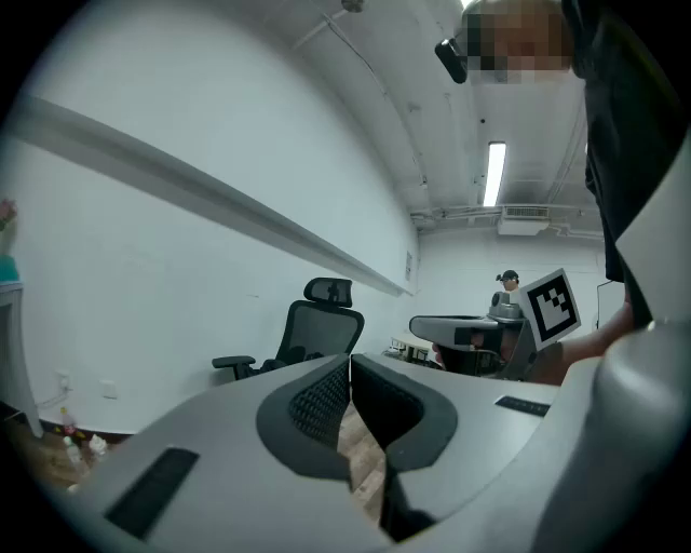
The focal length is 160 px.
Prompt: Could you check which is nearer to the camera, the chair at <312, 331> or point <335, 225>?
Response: The chair at <312, 331>

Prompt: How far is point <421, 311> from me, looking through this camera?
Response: 3.44 m

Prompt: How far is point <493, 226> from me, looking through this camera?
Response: 2.89 m

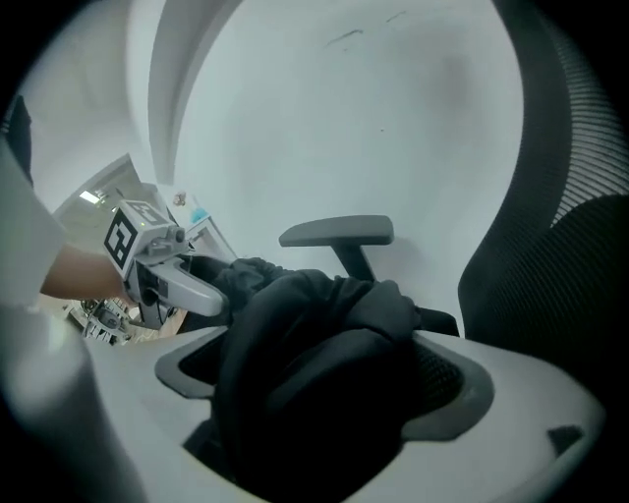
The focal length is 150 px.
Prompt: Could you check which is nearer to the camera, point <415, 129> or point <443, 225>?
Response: Point <415, 129>

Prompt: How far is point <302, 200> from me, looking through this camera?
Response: 0.42 m

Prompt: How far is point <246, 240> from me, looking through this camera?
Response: 0.87 m

